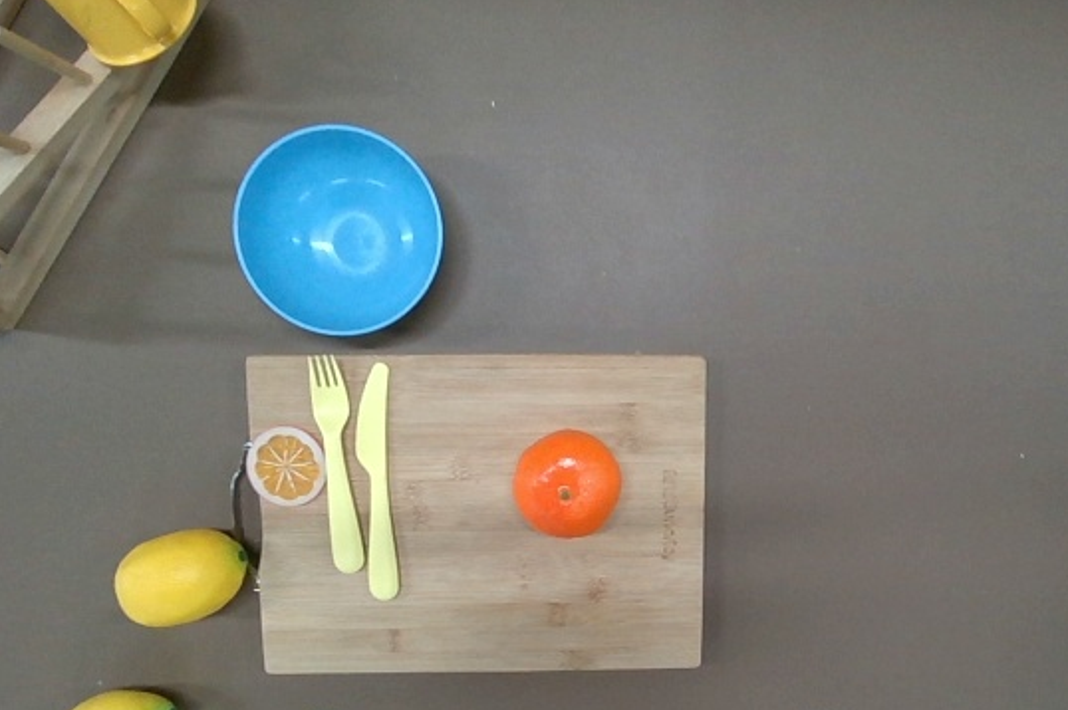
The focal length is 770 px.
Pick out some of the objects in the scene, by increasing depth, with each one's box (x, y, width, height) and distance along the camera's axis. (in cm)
- orange tomato: [512, 428, 111, 109], 51.1 cm
- yellow lemon: [115, 530, 133, 97], 52.6 cm
- blue bowl: [232, 125, 211, 210], 53.7 cm
- yellow fork: [308, 355, 57, 218], 54.6 cm
- yellow knife: [355, 363, 44, 238], 55.0 cm
- orange slice: [246, 426, 80, 82], 55.2 cm
- wooden cutting board: [246, 355, 461, 319], 57.5 cm

